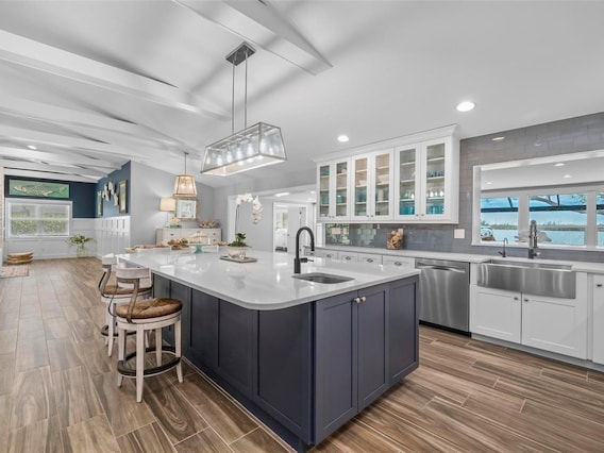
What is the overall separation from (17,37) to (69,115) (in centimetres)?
185

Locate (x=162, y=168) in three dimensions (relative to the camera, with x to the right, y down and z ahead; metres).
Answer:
(-3.69, -1.53, 7.86)

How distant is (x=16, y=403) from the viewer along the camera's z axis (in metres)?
1.99

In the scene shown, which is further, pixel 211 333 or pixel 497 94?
pixel 497 94

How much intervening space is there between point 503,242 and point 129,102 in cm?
522

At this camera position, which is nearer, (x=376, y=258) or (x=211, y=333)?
(x=211, y=333)

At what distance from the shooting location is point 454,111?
3175 mm

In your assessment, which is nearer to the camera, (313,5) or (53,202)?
(313,5)

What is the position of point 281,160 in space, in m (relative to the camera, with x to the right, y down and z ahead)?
(-0.19, -0.60, 2.71)

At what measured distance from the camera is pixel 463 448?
165cm

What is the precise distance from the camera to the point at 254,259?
295 cm

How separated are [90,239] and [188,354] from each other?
32.8 ft

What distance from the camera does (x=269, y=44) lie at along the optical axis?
7.56ft

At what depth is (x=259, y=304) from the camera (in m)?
1.35

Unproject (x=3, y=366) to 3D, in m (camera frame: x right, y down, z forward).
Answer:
(-2.51, 1.18, 2.49)

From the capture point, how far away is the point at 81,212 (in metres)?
10.4

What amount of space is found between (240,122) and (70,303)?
12.1 feet

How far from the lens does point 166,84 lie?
11.7ft

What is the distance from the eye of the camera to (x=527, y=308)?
2.86 meters

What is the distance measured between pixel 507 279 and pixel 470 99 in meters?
1.78

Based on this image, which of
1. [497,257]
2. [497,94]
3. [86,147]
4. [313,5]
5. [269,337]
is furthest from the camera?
[86,147]

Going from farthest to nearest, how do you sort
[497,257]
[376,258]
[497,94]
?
[376,258]
[497,257]
[497,94]

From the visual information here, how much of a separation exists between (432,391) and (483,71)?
263 cm
